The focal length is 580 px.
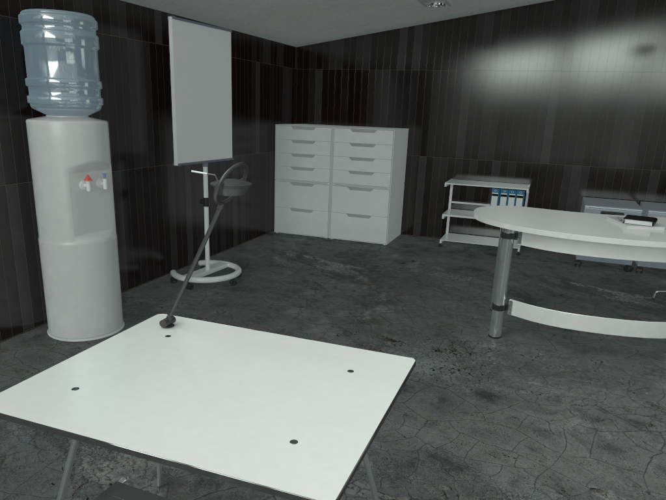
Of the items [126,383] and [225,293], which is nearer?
[126,383]

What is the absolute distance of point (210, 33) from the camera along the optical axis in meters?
4.14

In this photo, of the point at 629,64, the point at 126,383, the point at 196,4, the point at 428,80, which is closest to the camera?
the point at 126,383

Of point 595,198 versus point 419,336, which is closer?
point 419,336

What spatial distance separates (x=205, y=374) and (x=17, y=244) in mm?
2303

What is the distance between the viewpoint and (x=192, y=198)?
4.88 metres

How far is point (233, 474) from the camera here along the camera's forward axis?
1145mm

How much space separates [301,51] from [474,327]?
4.02 m

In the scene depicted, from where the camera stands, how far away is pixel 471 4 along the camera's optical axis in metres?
5.23

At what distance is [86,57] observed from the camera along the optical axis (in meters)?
3.03

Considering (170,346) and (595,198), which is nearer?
(170,346)

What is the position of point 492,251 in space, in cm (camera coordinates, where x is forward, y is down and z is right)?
(583, 2, 161)

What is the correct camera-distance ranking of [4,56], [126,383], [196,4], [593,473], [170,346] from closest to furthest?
[126,383] → [170,346] → [593,473] → [4,56] → [196,4]

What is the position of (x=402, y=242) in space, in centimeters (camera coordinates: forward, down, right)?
(610, -8, 73)

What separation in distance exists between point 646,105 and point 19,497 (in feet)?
18.6

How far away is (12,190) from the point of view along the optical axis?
321cm

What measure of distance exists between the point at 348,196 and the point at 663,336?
3382 mm

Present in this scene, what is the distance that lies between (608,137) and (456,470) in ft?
14.3

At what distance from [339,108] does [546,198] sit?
241 cm

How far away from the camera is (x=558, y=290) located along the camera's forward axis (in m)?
4.61

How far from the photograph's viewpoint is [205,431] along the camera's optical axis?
1.29m

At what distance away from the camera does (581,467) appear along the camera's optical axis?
2325 mm

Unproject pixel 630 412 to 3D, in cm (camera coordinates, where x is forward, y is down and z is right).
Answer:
(275, 77, 142)
